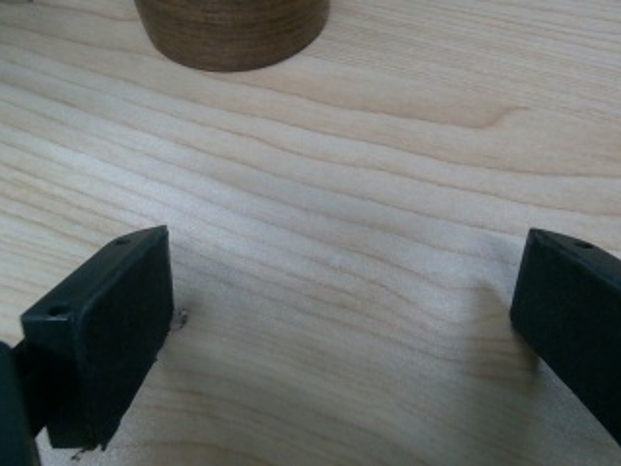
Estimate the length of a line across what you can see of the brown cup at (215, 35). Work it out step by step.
True size ≈ 5.6 cm
Opposite edges: (148, 35), (317, 35)
Size in pixels = 317 - 148 = 169 px
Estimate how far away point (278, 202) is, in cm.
11.6
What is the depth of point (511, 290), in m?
0.104
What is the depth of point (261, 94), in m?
0.134
